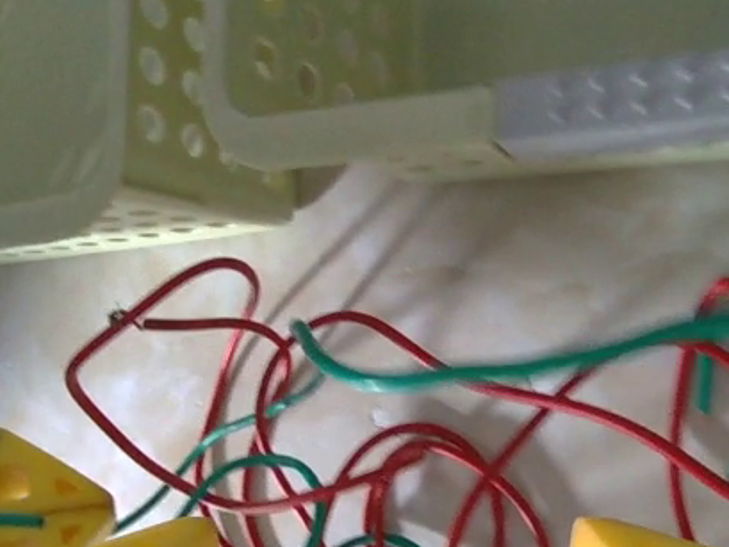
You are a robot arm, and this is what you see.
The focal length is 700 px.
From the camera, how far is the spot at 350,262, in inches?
8.9 inches, roughly.

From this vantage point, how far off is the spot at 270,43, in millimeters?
It's roughly 160 millimeters from the lens.

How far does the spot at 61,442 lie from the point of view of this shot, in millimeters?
I'd estimate 282 millimeters.

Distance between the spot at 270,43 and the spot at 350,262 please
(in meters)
It comes to 0.083 meters.

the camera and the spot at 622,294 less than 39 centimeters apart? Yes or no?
yes

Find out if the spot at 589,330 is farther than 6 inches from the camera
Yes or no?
yes

